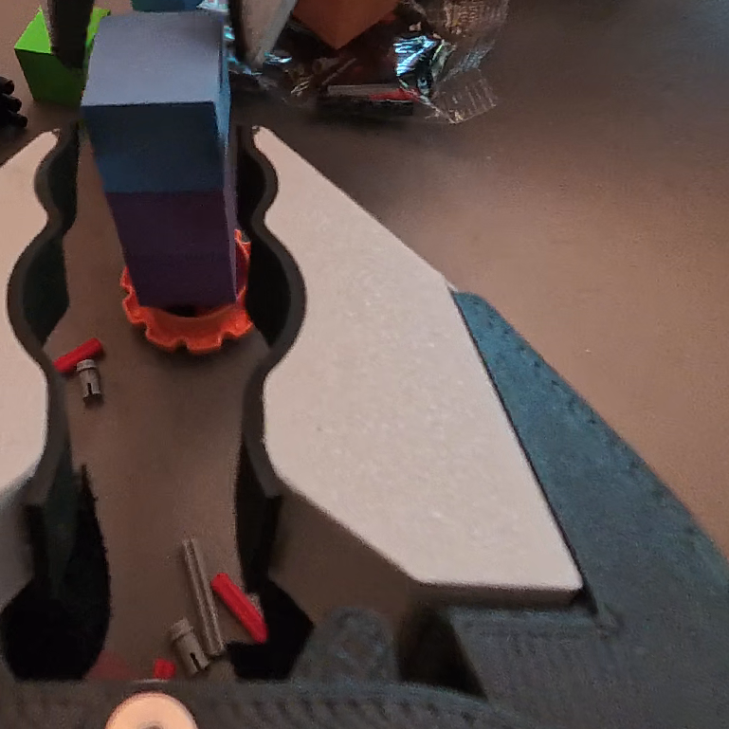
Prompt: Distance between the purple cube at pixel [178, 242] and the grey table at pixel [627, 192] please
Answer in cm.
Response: 13.5 centimetres.

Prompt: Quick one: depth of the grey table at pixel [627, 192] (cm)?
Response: 23.7 centimetres.

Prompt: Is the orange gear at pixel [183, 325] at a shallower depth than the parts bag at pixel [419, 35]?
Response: Yes.

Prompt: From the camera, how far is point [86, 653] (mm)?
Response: 168 millimetres.

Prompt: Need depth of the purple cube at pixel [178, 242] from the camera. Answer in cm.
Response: 16.3 centimetres.

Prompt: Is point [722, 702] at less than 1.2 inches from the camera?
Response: No.

